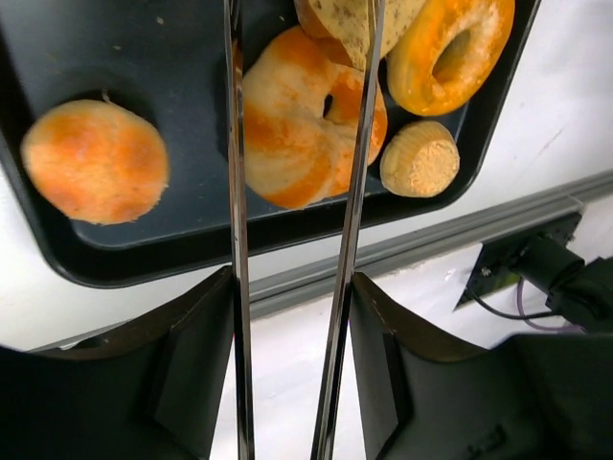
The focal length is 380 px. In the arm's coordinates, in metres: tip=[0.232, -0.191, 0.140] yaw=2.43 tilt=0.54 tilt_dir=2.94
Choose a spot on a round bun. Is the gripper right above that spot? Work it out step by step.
Round bun: pixel (96, 162)
Going straight down, the gripper lands at: (205, 155)
Offset right in the picture ≈ -0.060 m
Offset up in the picture ≈ 0.024 m
Picture right, in the arm's axes = (cos(yaw), sin(yaw)) = (cos(2.43), sin(2.43)) = (-0.757, 0.653)
Picture up, in the arm's axes = (-sin(yaw), cos(yaw)) = (-0.653, -0.757)
Move = offset right × picture right + offset up × picture up = -0.060 × (-0.757, 0.653) + 0.024 × (-0.653, -0.757) = (0.030, -0.057) m
Goal = tip + move = (0.232, -0.191) + (0.030, -0.057) = (0.262, -0.248) m
Length of the move = √(0.030² + (-0.057)²) = 0.064 m
Lined up (within 0.02 m)? 0.064 ≥ 0.02, so no
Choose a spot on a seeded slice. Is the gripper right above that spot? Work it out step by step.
Seeded slice: pixel (397, 15)
Going straight down, the gripper lands at: (205, 155)
Offset right in the picture ≈ 0.107 m
Offset up in the picture ≈ 0.078 m
Picture right, in the arm's axes = (cos(yaw), sin(yaw)) = (cos(2.43), sin(2.43)) = (-0.757, 0.653)
Picture up, in the arm's axes = (-sin(yaw), cos(yaw)) = (-0.653, -0.757)
Move = offset right × picture right + offset up × picture up = 0.107 × (-0.757, 0.653) + 0.078 × (-0.653, -0.757) = (-0.132, 0.011) m
Goal = tip + move = (0.232, -0.191) + (-0.132, 0.011) = (0.100, -0.180) m
Length of the move = √((-0.132)² + 0.011²) = 0.132 m
Lined up (within 0.02 m)? 0.132 ≥ 0.02, so no
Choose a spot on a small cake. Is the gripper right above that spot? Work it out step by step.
Small cake: pixel (420, 158)
Going straight down, the gripper lands at: (205, 155)
Offset right in the picture ≈ 0.148 m
Offset up in the picture ≈ -0.017 m
Picture right, in the arm's axes = (cos(yaw), sin(yaw)) = (cos(2.43), sin(2.43)) = (-0.757, 0.653)
Picture up, in the arm's axes = (-sin(yaw), cos(yaw)) = (-0.653, -0.757)
Move = offset right × picture right + offset up × picture up = 0.148 × (-0.757, 0.653) + (-0.017) × (-0.653, -0.757) = (-0.101, 0.110) m
Goal = tip + move = (0.232, -0.191) + (-0.101, 0.110) = (0.131, -0.081) m
Length of the move = √((-0.101)² + 0.110²) = 0.149 m
Lined up (within 0.02 m)? 0.149 ≥ 0.02, so no
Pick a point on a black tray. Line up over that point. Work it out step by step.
Black tray: pixel (154, 253)
Going straight down, the gripper lands at: (205, 155)
Offset right in the picture ≈ -0.046 m
Offset up in the picture ≈ -0.060 m
Picture right, in the arm's axes = (cos(yaw), sin(yaw)) = (cos(2.43), sin(2.43)) = (-0.757, 0.653)
Picture up, in the arm's axes = (-sin(yaw), cos(yaw)) = (-0.653, -0.757)
Move = offset right × picture right + offset up × picture up = -0.046 × (-0.757, 0.653) + (-0.060) × (-0.653, -0.757) = (0.074, 0.015) m
Goal = tip + move = (0.232, -0.191) + (0.074, 0.015) = (0.306, -0.176) m
Length of the move = √(0.074² + 0.015²) = 0.076 m
Already lined up (within 0.02 m)? 0.076 ≥ 0.02, so no
